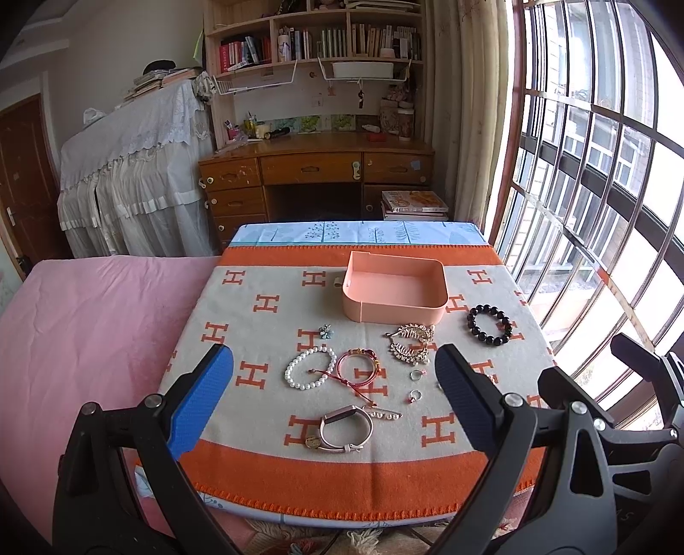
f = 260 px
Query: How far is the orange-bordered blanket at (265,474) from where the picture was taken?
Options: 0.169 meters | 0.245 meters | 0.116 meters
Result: 0.245 meters
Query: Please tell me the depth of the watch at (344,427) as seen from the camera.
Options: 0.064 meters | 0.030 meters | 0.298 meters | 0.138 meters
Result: 0.298 meters
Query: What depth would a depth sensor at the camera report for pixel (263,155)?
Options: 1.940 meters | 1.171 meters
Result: 1.171 meters
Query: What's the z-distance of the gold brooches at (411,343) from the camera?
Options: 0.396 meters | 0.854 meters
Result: 0.396 meters
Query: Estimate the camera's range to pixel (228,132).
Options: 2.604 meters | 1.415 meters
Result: 1.415 meters
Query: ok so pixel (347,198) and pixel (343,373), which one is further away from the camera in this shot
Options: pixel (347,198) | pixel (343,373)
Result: pixel (347,198)
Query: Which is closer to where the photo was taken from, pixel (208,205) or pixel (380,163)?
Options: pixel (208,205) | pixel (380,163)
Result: pixel (380,163)
